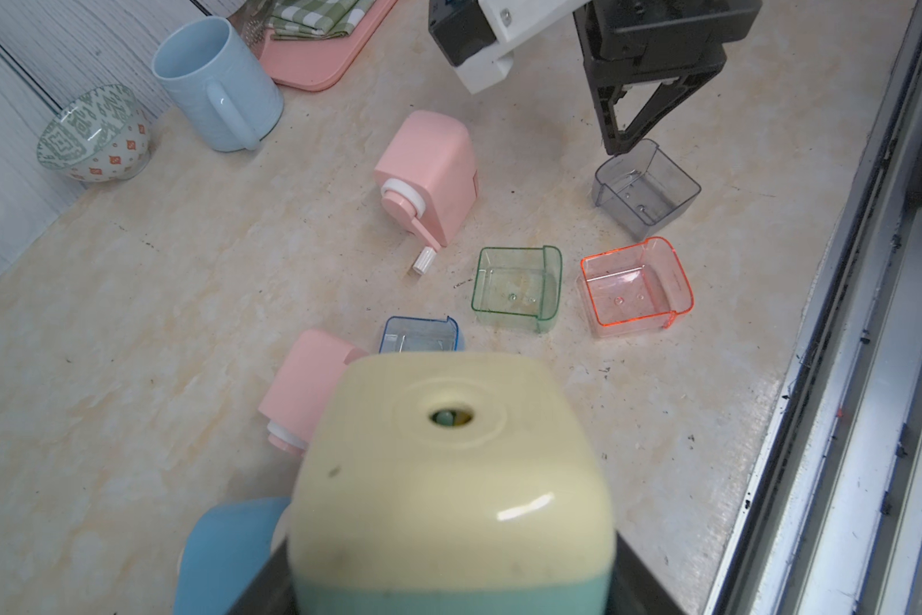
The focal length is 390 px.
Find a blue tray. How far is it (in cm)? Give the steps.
Location: (417, 333)
Endpoints: (382, 334), (460, 332)
Size in the image = √((460 - 382)² + (334 - 332)²) = 78 px
Actual size ≈ 5.9 cm
Depth = focal length × actual size / size in the image = 390 × 5.9 / 78 = 29.5 cm
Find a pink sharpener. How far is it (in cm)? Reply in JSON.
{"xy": [306, 385], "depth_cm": 23.8}
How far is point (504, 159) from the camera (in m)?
0.352
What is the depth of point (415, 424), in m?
0.066
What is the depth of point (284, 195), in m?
0.385
